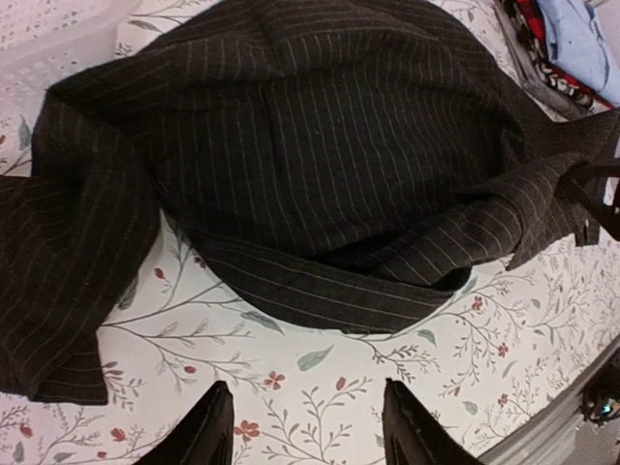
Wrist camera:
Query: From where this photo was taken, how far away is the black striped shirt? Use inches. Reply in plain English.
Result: Roughly 10.4 in from the viewpoint.
